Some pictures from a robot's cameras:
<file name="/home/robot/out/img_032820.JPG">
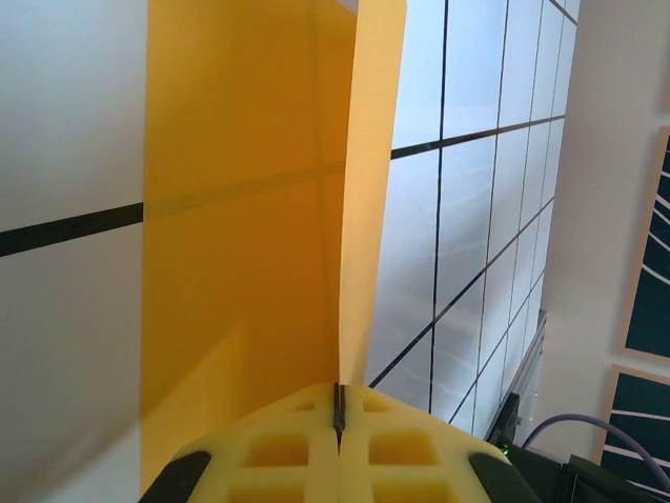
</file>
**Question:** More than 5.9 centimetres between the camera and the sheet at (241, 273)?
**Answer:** Yes

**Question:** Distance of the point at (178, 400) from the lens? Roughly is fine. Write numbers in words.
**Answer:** Ten centimetres

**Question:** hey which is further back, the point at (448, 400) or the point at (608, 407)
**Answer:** The point at (608, 407)

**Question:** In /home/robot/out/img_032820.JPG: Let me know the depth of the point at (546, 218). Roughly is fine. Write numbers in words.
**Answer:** Fifty-two centimetres

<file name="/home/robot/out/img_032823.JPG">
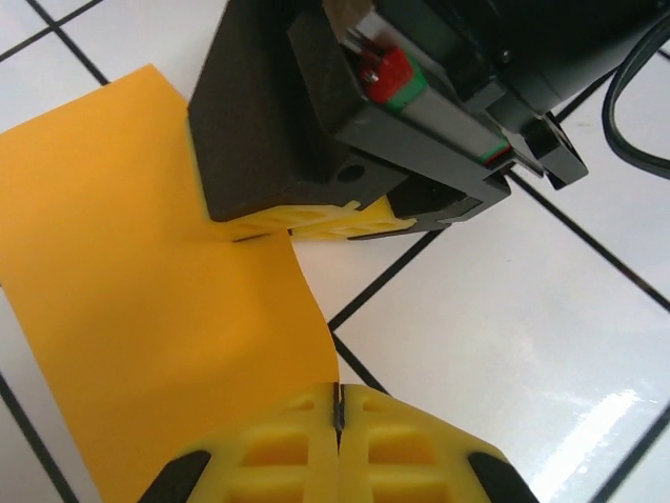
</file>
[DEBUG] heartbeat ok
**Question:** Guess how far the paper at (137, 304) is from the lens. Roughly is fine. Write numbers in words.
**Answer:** Sixteen centimetres

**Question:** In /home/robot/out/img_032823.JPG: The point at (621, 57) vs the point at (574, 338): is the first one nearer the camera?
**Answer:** Yes

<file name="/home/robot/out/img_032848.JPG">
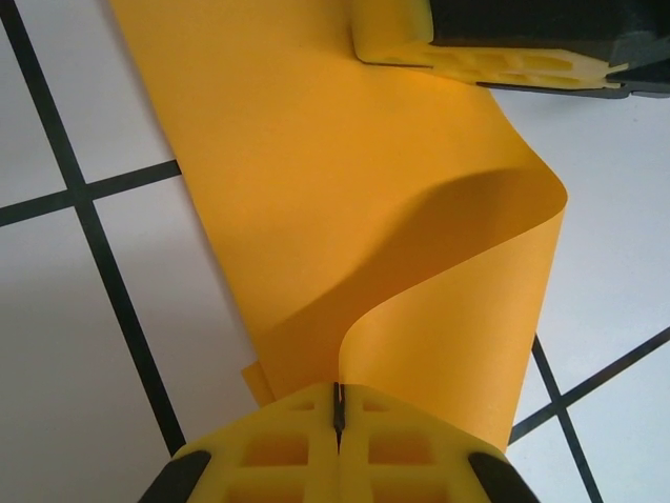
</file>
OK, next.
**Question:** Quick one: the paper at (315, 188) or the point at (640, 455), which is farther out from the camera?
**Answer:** The point at (640, 455)

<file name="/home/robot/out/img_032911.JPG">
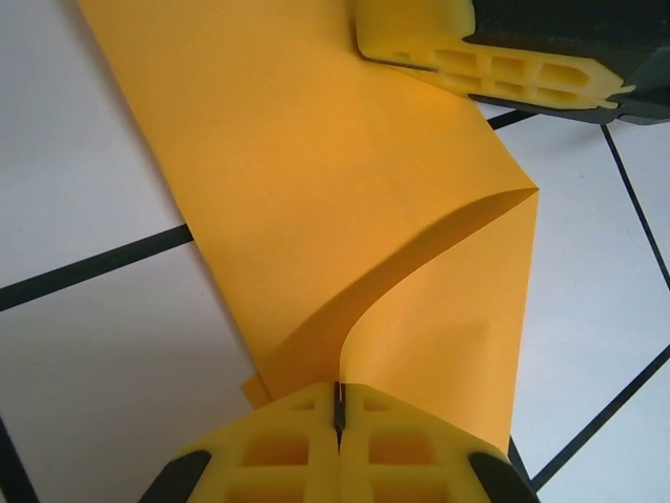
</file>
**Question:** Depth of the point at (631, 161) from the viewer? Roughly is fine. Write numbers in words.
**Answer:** Sixteen centimetres

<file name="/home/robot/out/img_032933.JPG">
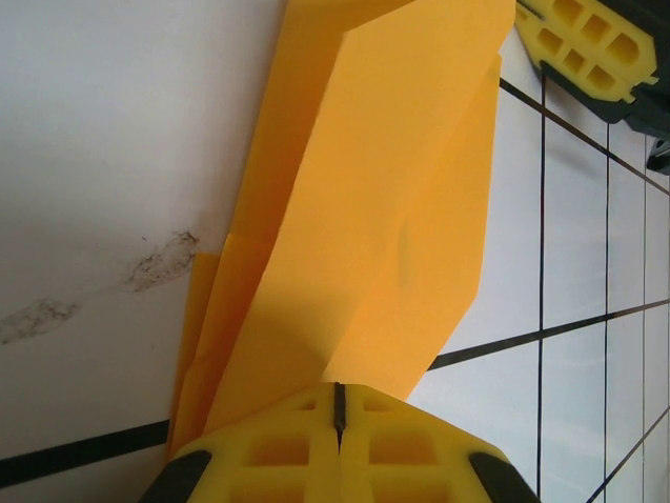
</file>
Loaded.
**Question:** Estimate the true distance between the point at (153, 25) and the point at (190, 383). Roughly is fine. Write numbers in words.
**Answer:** Six centimetres

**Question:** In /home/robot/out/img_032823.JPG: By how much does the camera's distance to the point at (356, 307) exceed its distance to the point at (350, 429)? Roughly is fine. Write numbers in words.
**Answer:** Nine centimetres

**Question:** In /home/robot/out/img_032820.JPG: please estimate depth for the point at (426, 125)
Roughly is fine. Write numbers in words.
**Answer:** Nineteen centimetres

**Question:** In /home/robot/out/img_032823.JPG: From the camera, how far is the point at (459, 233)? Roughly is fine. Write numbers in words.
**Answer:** Sixteen centimetres

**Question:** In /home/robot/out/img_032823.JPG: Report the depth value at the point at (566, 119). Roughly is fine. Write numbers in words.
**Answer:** Eighteen centimetres

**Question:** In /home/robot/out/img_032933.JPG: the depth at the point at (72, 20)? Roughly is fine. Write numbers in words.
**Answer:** Six centimetres

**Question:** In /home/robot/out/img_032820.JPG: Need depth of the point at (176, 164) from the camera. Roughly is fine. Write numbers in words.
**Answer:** Nine centimetres

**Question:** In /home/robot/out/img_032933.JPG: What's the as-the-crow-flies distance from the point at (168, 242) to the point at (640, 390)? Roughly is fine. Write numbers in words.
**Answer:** Thirty-six centimetres

